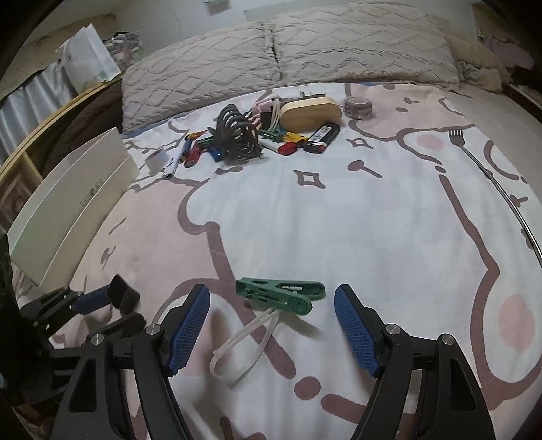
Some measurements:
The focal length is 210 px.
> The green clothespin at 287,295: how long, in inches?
1.9 inches
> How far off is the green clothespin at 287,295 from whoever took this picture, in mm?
104 millimetres
